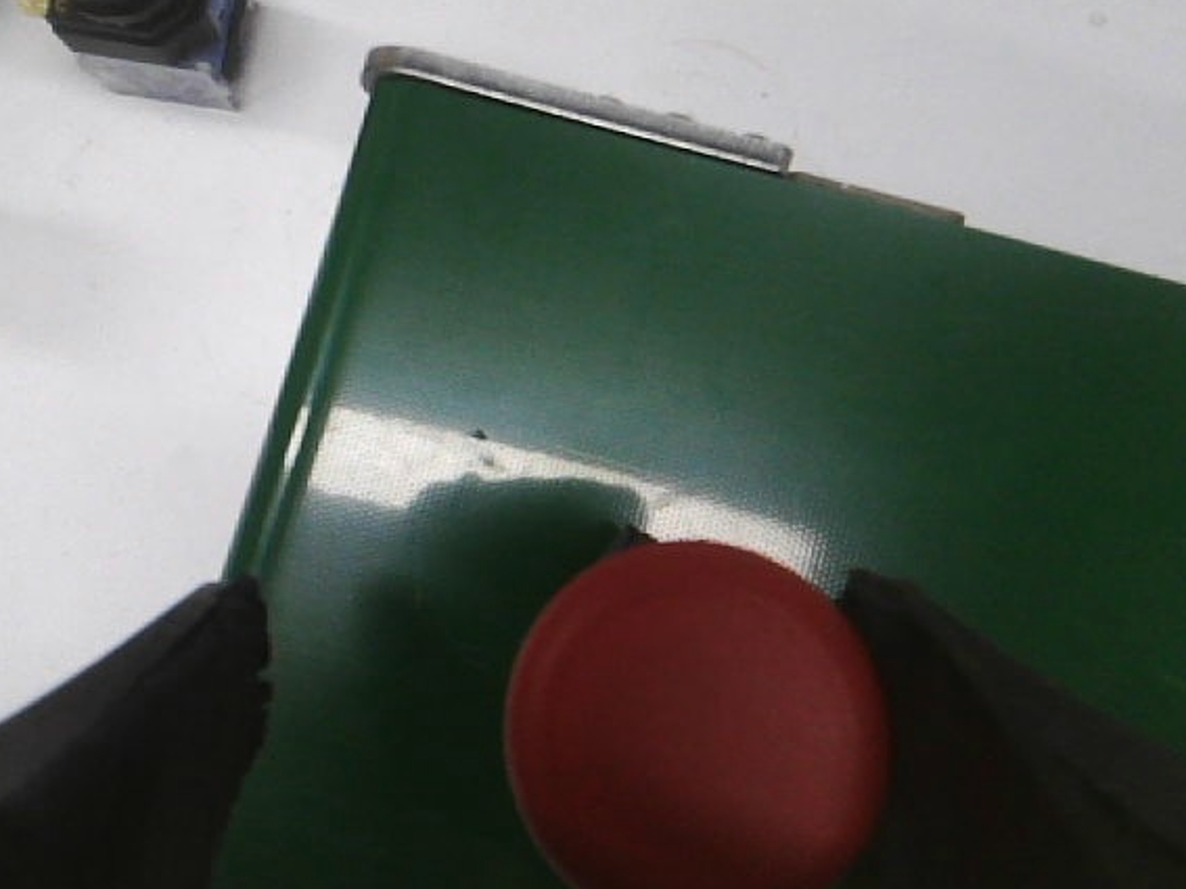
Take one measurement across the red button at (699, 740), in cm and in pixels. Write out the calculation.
Real size ~ 4.0 cm
Opposite edges: (507, 740), (887, 740)
Size in pixels = 887 - 507 = 380 px
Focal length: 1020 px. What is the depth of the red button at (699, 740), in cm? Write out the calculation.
Distance = focal length * real size / size in pixels = 1020 * 4.0 / 380 = 10.7 cm
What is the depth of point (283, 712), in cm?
17.6
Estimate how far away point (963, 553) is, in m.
0.180
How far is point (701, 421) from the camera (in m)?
0.182
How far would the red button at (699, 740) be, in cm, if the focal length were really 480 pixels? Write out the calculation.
Distance = focal length * real size / size in pixels = 480 * 4.0 / 380 = 5.1 cm
